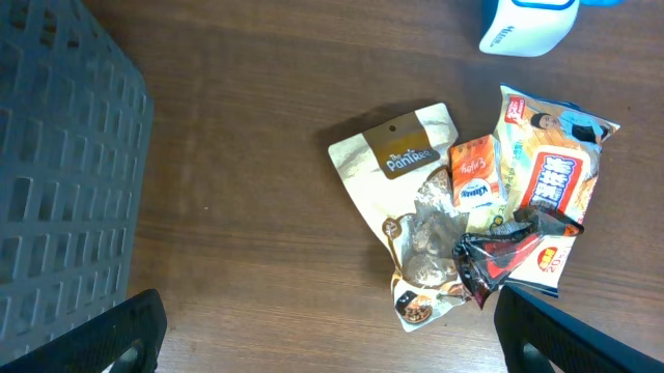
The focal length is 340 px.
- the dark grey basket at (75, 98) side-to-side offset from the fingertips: left 19cm
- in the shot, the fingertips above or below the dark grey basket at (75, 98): below
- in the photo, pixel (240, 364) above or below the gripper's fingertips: below
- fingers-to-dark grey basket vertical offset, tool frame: up 2cm
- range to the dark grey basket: 25cm
